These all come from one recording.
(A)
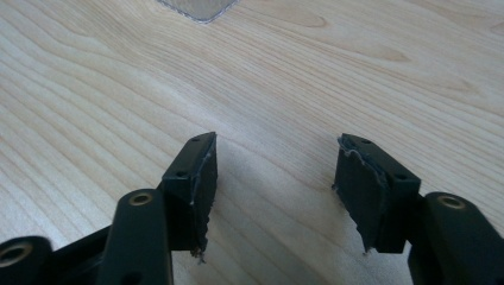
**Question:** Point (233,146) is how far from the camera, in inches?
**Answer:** 4.6 inches

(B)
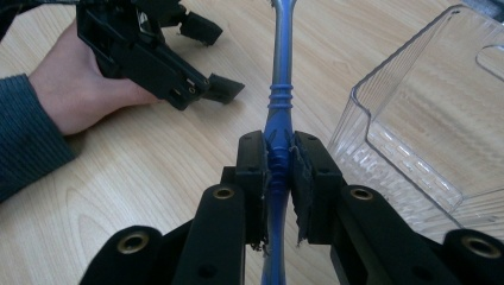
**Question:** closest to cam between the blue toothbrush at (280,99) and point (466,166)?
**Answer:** the blue toothbrush at (280,99)

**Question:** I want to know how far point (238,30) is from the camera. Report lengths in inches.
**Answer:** 11.8 inches

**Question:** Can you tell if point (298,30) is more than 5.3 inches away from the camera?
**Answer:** yes

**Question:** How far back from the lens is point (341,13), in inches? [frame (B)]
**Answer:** 12.2 inches

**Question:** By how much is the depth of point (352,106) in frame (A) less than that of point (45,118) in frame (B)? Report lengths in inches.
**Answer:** 2.6 inches

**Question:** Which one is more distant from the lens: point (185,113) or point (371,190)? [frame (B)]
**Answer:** point (185,113)

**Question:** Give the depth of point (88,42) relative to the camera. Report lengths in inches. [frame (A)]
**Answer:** 5.8 inches

